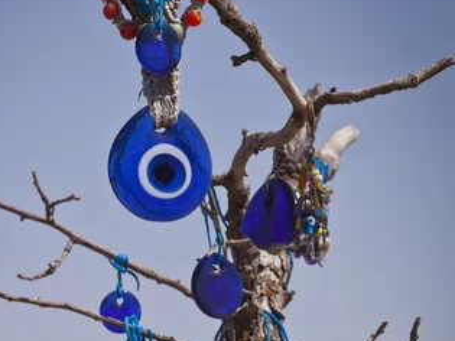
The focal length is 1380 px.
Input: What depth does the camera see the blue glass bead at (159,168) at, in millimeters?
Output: It's 1274 millimeters away.
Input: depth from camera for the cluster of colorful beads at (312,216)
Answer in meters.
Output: Roughly 1.387 meters from the viewpoint.
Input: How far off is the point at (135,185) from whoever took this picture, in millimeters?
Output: It's 1271 millimeters away.
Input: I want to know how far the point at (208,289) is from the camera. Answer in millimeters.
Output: Roughly 1363 millimeters from the viewpoint.
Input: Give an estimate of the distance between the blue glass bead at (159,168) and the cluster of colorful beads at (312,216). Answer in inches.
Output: Looks like 7.6 inches.
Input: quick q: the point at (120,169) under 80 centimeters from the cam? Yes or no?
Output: No.
